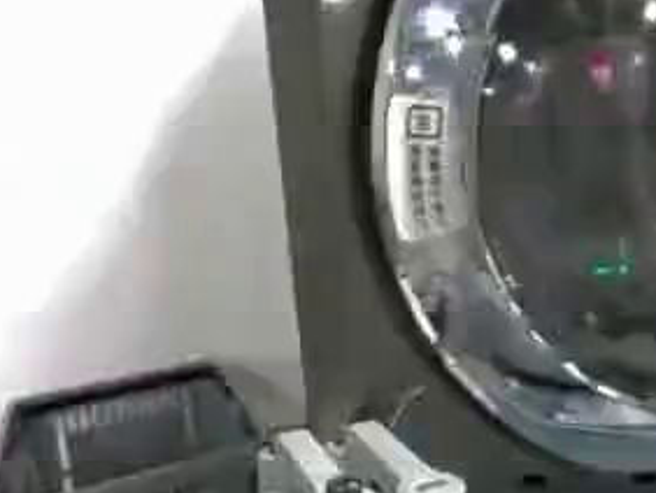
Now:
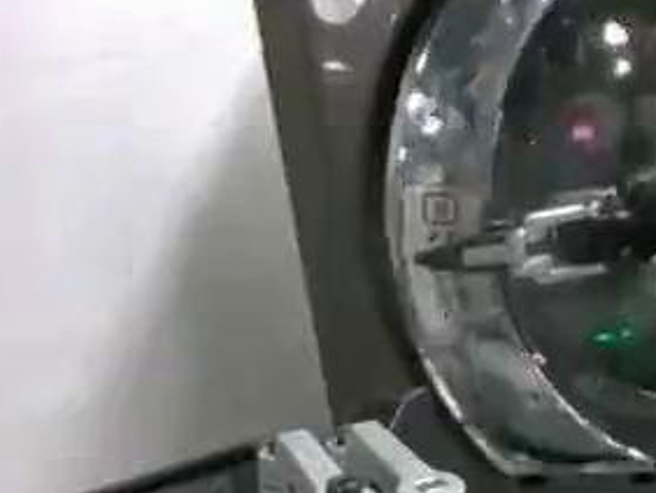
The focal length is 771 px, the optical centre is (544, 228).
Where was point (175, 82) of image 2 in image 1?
out of view
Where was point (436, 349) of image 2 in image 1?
[412, 270]
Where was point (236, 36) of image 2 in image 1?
out of view
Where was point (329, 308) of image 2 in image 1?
[304, 219]
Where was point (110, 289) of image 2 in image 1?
[78, 192]
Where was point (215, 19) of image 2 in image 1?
out of view
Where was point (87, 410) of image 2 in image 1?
[46, 313]
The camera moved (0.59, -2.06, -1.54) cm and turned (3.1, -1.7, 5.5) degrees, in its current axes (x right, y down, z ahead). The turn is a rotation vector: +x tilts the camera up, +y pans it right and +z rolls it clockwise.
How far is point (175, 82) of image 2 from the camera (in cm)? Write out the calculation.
Match in image 1: out of view, so can't triangulate
Depth by eye ≈ 129.9 cm
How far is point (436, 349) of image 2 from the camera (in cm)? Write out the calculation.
Match in image 1: (412, 270)
Lens distortion: small
Without the rotation = (412, 270) rotated by (-3.1, 1.7, -5.5) degrees = (441, 323)
Disparity in y = 323 − 349 = -26 px
Pixels from centre = 323 − 228 = 95 px
Depth = (focal length × move down − pixels from centre × move ahead) ÷ disparity = (771 × (-2.06) − 95 × (-1.54)) ÷ (-26) = (-1588.26 − (-146.3)) ÷ (-26) = -1441.96 ÷ (-26) = 55.5 cm
